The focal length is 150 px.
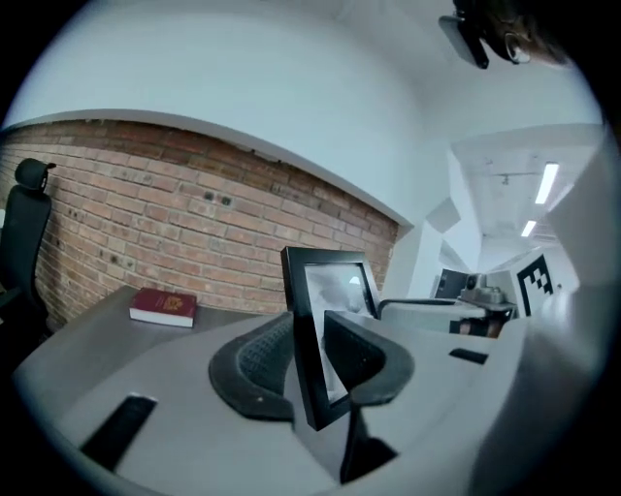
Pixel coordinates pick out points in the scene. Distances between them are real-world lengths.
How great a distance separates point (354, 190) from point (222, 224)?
0.610m

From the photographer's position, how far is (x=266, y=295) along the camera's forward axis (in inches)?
25.23

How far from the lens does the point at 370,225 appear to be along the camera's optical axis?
0.873 m

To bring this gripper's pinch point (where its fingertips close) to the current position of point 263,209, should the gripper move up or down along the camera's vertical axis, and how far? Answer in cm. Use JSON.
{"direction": "up", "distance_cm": 20.2}

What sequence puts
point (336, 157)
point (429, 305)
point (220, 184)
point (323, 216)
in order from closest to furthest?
point (429, 305) → point (220, 184) → point (336, 157) → point (323, 216)

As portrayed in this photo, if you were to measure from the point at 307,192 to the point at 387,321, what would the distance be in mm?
651

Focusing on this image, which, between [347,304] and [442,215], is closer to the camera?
[347,304]

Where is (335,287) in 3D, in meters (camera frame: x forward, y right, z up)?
(0.131, 0.024, -0.040)

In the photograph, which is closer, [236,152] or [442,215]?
[236,152]

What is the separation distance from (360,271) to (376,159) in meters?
0.774

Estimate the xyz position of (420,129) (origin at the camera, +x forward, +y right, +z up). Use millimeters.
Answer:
(887, 963, 1000)

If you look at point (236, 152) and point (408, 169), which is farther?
point (408, 169)

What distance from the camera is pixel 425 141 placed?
81.4 centimetres

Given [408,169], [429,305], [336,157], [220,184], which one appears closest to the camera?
[429,305]

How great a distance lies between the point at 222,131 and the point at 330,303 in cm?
63.2

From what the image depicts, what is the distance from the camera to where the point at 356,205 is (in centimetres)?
81.2

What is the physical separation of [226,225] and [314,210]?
0.406 meters

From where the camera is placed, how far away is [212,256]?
533mm

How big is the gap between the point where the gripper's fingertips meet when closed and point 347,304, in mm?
35

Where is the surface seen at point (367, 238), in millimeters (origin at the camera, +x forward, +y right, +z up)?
(875, 359, 34)

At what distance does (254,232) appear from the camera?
598mm

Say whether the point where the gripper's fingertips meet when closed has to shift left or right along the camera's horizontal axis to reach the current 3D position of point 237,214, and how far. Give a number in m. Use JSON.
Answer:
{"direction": "left", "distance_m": 0.305}

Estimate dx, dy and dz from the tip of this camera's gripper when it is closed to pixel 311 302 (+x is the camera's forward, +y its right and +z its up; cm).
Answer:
(1.0, -0.6, 0.3)

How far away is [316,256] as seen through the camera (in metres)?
0.133

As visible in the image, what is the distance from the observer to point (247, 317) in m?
0.570

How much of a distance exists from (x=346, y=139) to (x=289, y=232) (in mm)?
518

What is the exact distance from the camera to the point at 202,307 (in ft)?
1.668
